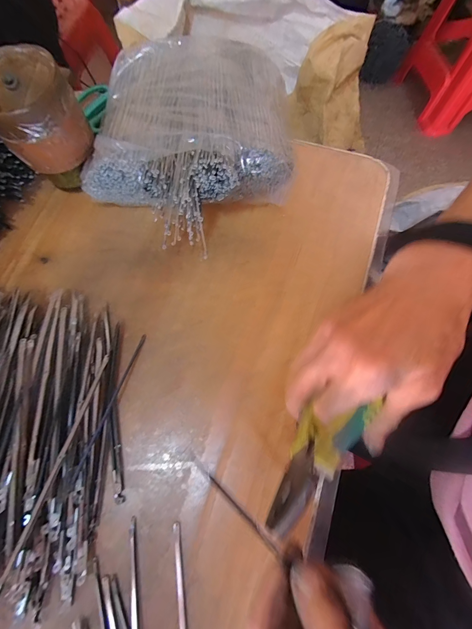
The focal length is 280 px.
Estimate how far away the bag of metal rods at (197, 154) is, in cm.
31.7
